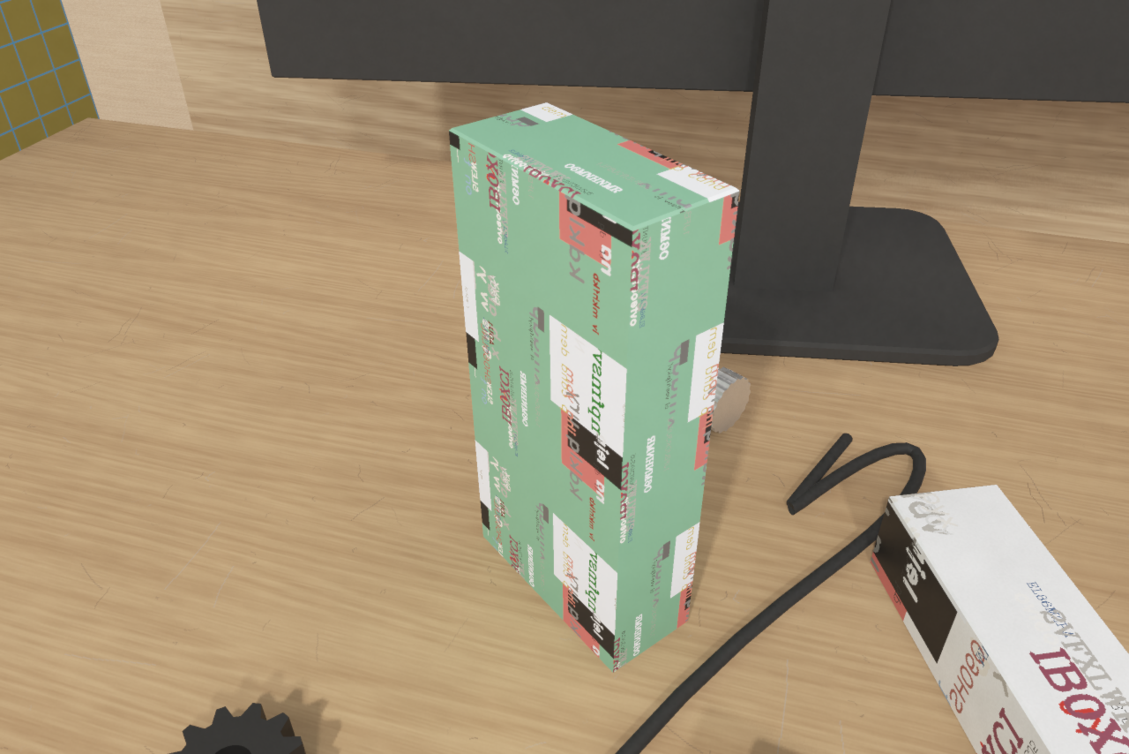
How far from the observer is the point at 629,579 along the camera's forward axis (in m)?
0.288

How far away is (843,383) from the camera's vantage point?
17.66 inches

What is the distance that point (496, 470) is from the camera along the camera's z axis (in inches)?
12.92

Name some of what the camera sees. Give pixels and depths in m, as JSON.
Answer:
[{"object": "box", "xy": [592, 363], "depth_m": 0.246}]

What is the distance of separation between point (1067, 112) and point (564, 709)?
0.612 meters

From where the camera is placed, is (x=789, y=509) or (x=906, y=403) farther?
(x=906, y=403)

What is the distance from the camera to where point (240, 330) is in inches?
19.32

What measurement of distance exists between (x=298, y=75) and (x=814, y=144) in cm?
28.0

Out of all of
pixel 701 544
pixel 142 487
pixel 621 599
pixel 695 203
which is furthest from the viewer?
pixel 142 487

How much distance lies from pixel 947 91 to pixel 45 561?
0.472 meters

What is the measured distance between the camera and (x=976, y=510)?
1.062 feet

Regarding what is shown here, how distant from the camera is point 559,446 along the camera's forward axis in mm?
281

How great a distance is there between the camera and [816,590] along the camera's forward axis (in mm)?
342

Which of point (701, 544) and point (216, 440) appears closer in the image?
point (701, 544)

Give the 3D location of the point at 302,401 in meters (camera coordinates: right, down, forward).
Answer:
(-0.129, 0.012, 0.439)

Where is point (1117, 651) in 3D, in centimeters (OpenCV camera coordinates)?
(17.1, 8.5, 27.5)

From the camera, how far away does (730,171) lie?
30.37 inches

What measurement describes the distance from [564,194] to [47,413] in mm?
331
